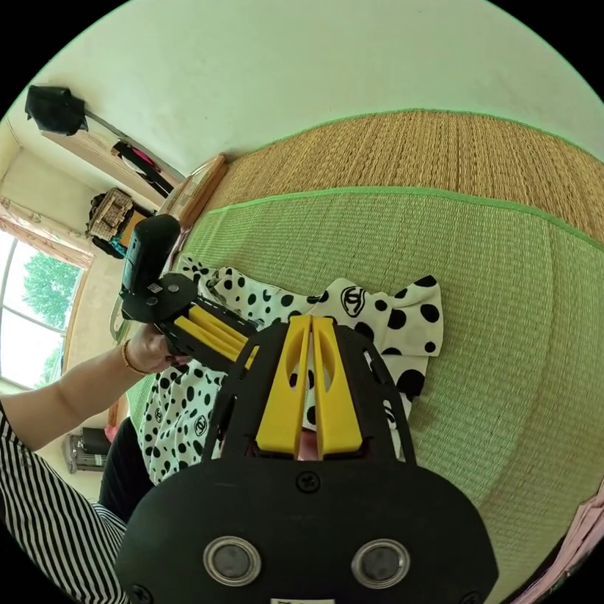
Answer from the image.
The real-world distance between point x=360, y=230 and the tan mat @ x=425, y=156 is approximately 18 centimeters.
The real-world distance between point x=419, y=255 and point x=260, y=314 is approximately 23 centimeters.
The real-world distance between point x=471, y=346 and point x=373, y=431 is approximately 16 centimeters.
